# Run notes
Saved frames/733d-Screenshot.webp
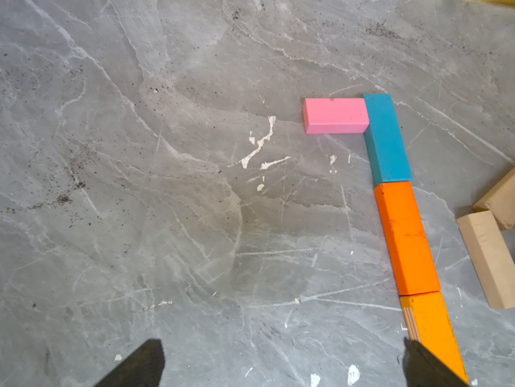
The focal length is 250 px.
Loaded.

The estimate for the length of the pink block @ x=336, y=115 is 6.3 centimeters.
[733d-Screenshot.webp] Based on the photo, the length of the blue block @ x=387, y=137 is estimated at 8.9 centimeters.
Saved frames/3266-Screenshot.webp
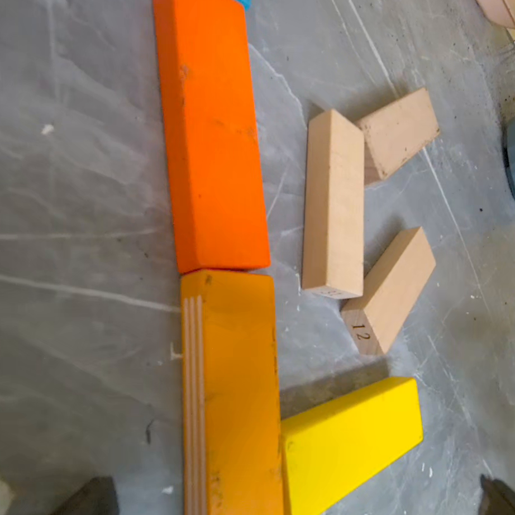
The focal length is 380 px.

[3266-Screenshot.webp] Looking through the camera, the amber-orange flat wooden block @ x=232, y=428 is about 11.2 centimeters away.
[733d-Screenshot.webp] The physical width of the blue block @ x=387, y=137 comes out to 3.3 centimeters.
